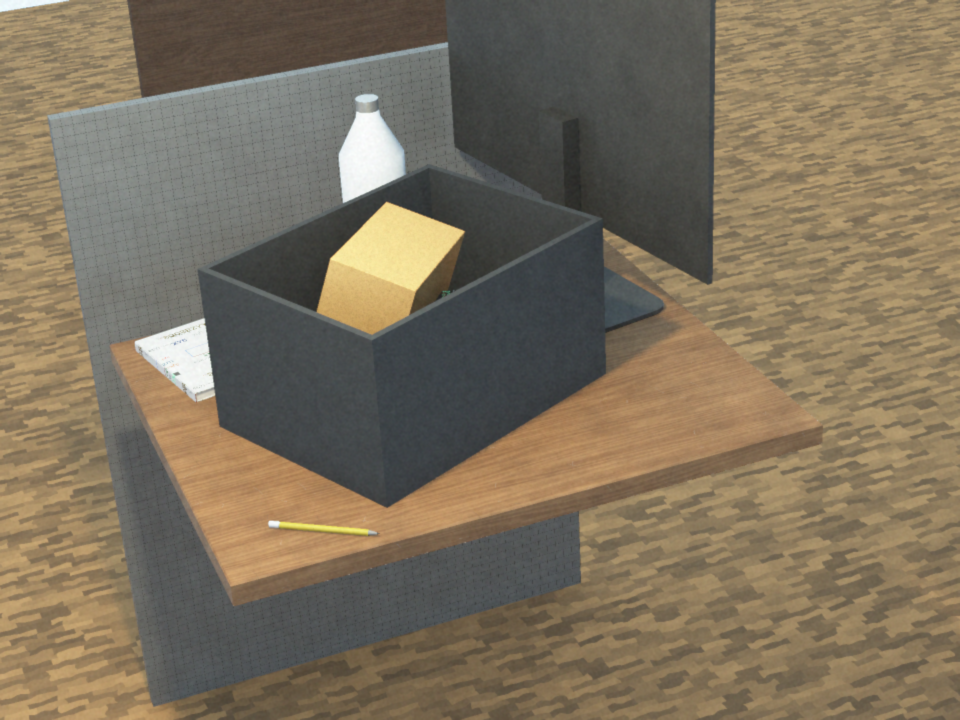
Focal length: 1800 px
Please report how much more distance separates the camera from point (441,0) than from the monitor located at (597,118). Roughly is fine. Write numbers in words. Two hundred thirty-one centimetres.
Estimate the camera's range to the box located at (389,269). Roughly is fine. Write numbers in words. Two hundred eleven centimetres.
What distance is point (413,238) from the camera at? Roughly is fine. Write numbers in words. Two hundred twenty centimetres.
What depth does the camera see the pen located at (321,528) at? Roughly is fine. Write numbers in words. Two hundred four centimetres.
